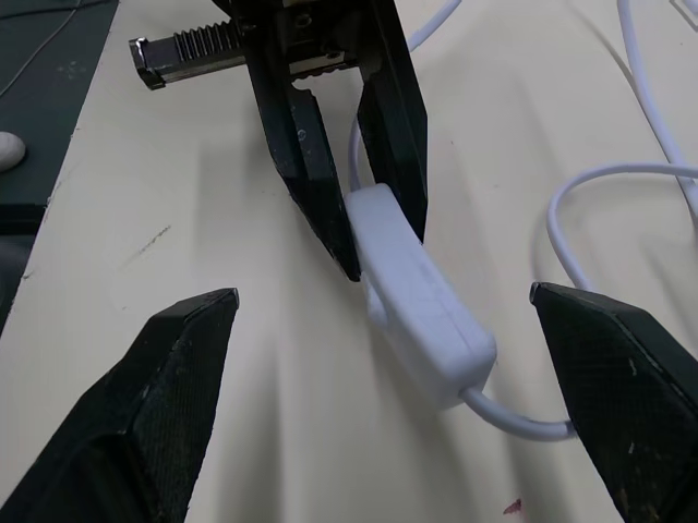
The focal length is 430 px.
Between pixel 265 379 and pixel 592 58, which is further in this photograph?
pixel 592 58

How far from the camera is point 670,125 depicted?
0.22 m

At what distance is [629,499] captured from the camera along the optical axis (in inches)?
2.68

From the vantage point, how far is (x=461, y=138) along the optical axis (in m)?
0.20

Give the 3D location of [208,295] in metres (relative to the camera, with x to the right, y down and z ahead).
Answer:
(-0.029, 0.008, 0.093)

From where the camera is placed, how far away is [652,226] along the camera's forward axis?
188 mm

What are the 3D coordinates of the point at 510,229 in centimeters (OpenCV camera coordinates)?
(7.1, -1.3, 18.2)

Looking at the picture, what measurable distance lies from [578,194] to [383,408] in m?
0.13

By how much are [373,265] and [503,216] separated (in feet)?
0.36

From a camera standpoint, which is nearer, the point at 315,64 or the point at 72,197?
the point at 315,64

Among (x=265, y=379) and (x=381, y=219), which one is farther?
(x=265, y=379)

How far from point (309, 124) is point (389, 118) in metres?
0.02

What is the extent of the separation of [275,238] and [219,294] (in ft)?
0.27

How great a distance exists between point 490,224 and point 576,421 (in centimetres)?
11.1

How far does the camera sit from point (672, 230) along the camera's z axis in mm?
188

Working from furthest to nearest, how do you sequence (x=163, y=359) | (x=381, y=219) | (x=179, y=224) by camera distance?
(x=179, y=224) → (x=381, y=219) → (x=163, y=359)

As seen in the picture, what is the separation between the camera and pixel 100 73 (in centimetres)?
20.7

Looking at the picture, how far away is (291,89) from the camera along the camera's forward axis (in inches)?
4.79

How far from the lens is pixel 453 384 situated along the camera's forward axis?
86mm

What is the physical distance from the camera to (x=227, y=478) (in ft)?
0.43

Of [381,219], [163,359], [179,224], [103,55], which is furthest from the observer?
[103,55]

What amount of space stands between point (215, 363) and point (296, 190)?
5.1cm

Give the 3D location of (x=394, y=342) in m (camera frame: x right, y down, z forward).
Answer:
(0.012, 0.019, 0.099)
